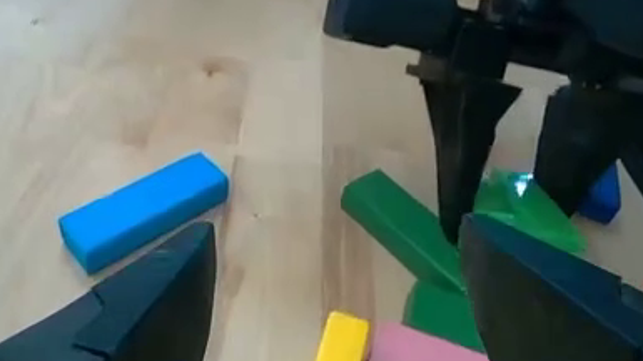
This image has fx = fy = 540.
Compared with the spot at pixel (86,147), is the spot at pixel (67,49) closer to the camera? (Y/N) N
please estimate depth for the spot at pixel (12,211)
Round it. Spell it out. twenty-three centimetres
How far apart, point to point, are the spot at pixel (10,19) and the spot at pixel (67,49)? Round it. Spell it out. six centimetres
